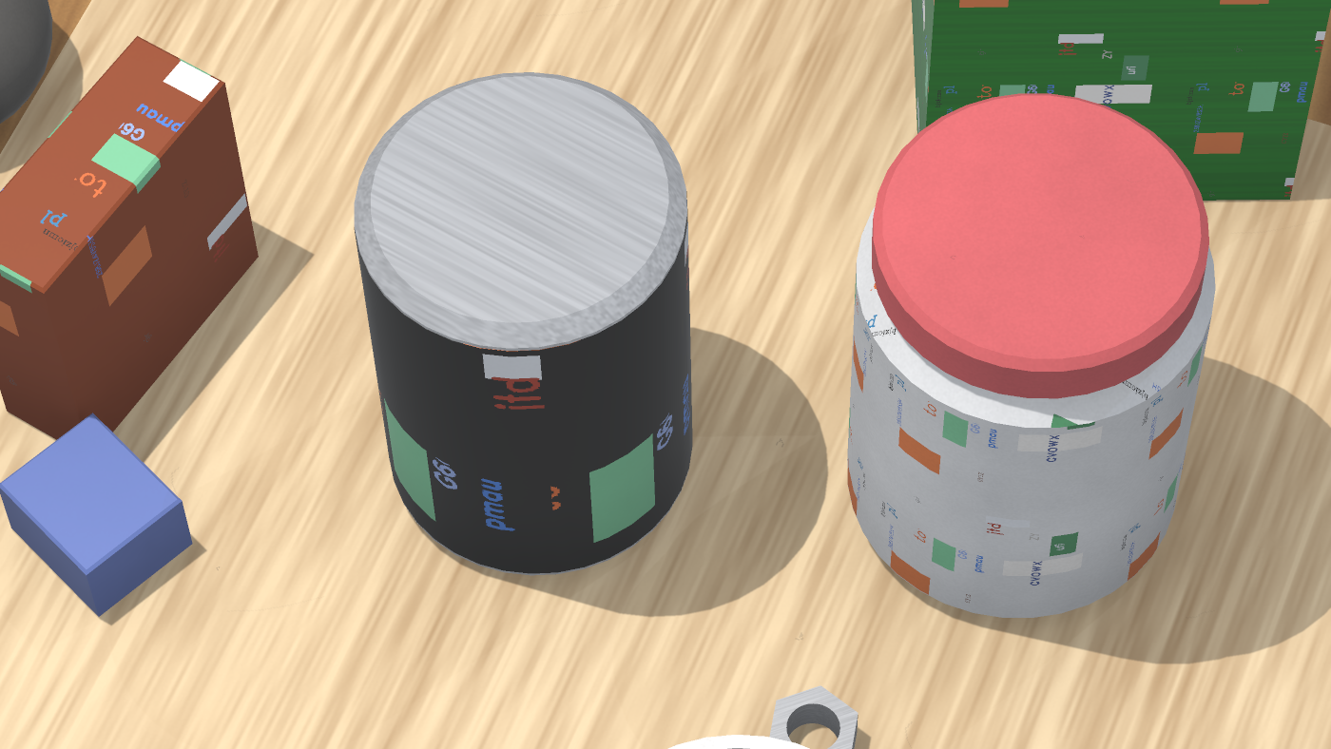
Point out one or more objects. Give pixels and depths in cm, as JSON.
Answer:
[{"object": "block", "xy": [95, 514], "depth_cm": 91.5}, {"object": "box", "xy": [119, 240], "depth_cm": 90.5}]

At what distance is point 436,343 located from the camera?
2.773 feet

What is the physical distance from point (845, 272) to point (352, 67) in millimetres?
143

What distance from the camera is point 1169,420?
0.864 meters

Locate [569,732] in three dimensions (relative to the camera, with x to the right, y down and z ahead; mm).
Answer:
(-22, 84, 907)

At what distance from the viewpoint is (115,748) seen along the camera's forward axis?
0.907 meters

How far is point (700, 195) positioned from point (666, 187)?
0.132 meters

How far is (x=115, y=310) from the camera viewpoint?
0.921 m

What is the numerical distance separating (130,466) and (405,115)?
0.118 meters

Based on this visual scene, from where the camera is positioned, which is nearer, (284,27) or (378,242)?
(378,242)

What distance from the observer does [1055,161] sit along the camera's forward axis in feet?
2.799

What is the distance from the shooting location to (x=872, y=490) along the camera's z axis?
2.970ft

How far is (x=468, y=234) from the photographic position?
849 mm

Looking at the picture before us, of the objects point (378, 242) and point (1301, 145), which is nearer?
point (378, 242)

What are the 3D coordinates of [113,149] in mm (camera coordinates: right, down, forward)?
(-129, -53, 904)

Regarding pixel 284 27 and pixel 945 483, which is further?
pixel 284 27

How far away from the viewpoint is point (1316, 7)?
0.914 meters

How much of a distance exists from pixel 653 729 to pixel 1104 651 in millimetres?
108
